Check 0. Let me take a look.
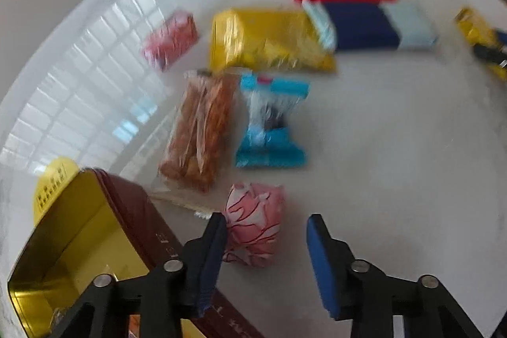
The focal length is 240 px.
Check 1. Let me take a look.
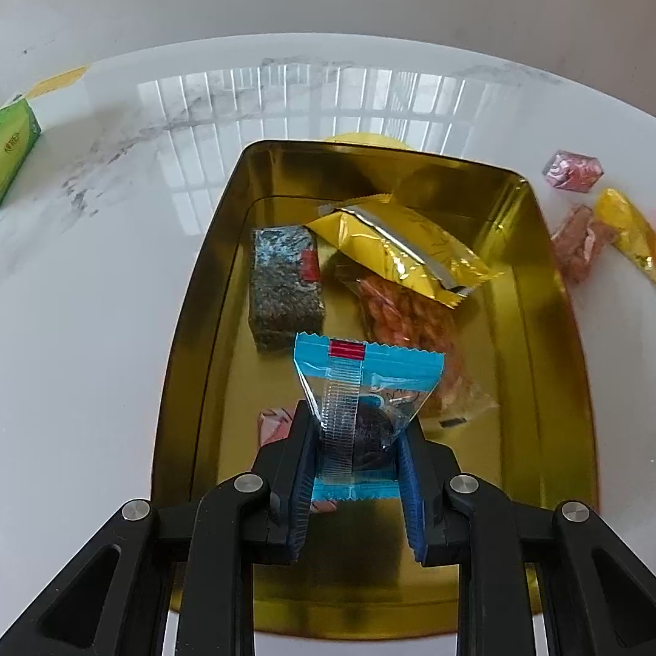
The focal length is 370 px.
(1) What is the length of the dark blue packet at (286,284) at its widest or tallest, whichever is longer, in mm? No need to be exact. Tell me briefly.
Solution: Somewhere around 67 mm.
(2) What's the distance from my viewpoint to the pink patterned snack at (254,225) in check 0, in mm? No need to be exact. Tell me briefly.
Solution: Roughly 125 mm.
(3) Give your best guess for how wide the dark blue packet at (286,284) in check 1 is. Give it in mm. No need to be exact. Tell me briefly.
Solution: About 35 mm, judging by the image.
